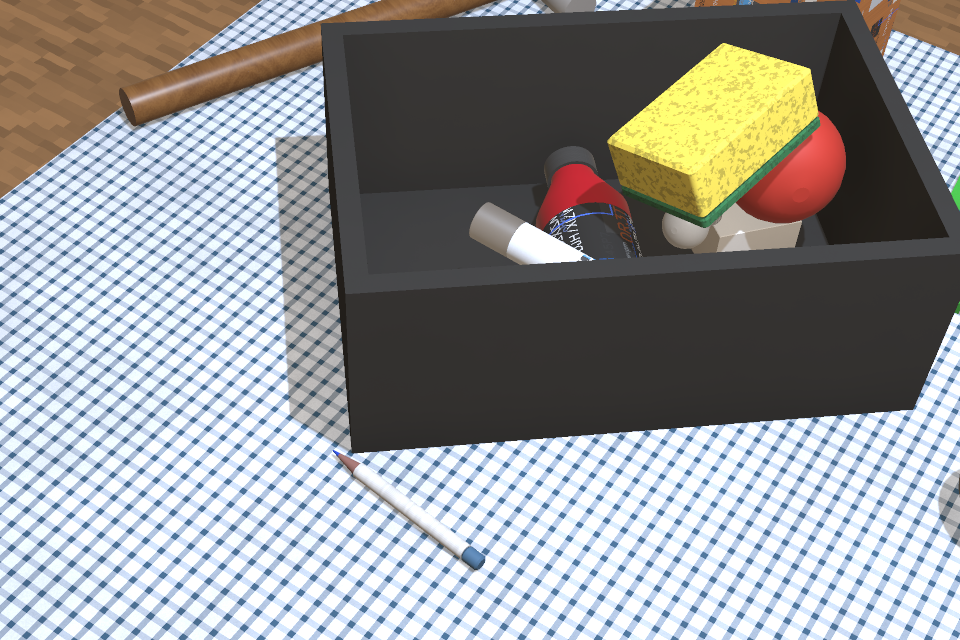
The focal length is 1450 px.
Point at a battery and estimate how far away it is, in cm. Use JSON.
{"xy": [519, 238], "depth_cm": 74.4}
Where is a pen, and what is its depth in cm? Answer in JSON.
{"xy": [414, 512], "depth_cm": 71.0}
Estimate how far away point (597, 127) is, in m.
0.850
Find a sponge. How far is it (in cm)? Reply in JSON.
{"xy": [715, 133], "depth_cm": 71.3}
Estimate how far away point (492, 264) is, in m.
0.831
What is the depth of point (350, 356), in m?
0.684
